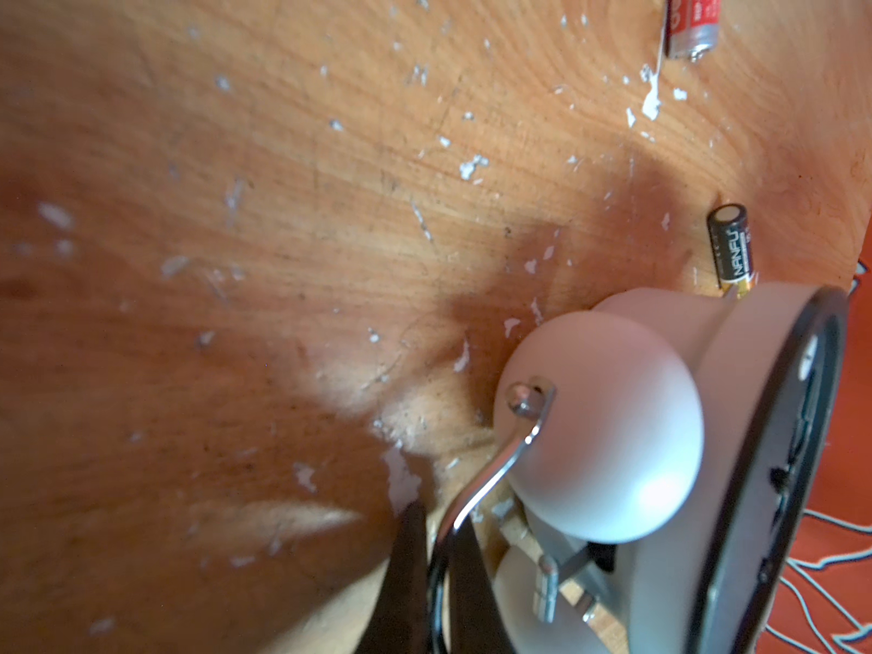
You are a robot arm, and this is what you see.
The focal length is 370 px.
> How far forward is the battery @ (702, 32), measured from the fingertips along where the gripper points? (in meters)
The battery @ (702, 32): 0.080 meters.
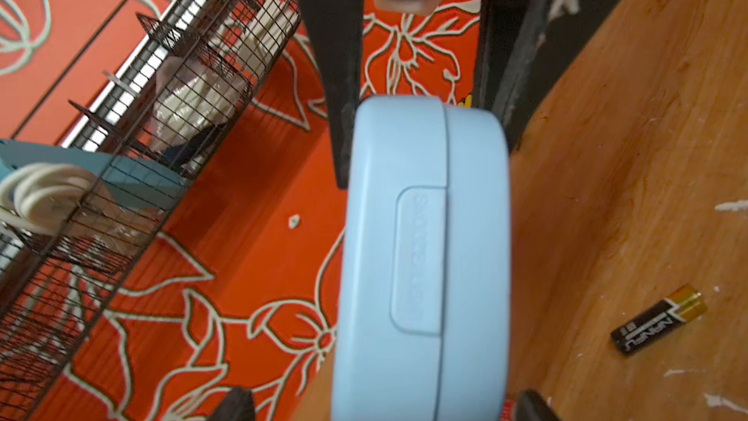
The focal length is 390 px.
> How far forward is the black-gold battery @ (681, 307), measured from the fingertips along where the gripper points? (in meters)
The black-gold battery @ (681, 307): 0.090 meters.
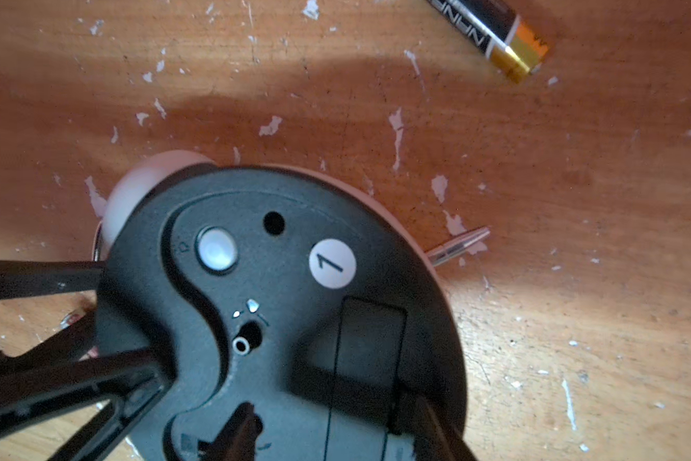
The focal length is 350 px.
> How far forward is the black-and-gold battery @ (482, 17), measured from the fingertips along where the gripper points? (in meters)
The black-and-gold battery @ (482, 17): 0.061 meters.
